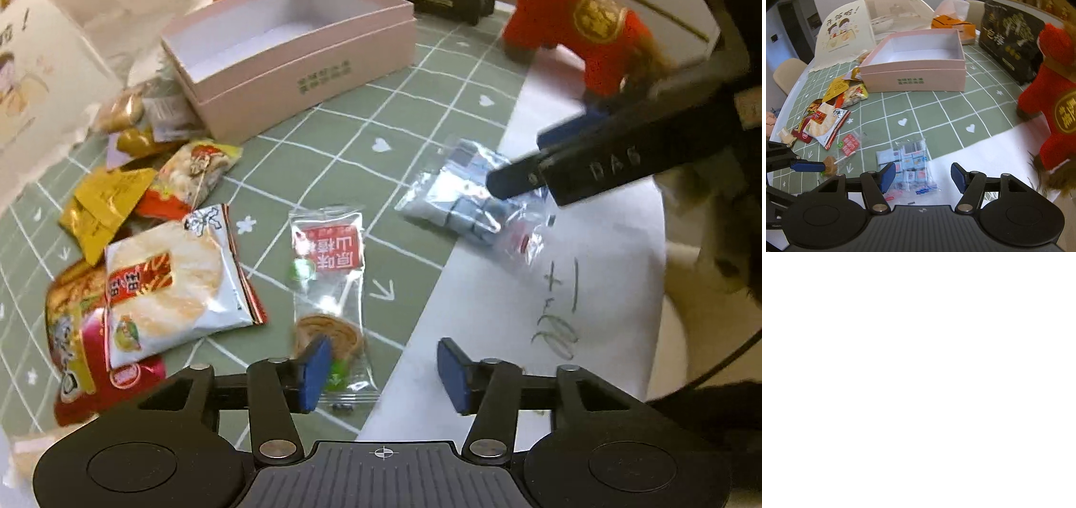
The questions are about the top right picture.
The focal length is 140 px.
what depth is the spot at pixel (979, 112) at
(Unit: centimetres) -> The estimated depth of the spot at pixel (979, 112) from the camera is 22.3 centimetres.
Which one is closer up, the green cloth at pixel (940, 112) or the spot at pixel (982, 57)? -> Of the green cloth at pixel (940, 112) and the spot at pixel (982, 57), the lower depth value goes to the green cloth at pixel (940, 112).
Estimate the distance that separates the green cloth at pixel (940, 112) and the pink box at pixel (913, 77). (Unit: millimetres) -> As the crow flies, the green cloth at pixel (940, 112) to the pink box at pixel (913, 77) is 80 millimetres.
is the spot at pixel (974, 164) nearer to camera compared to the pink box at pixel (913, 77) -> Yes.
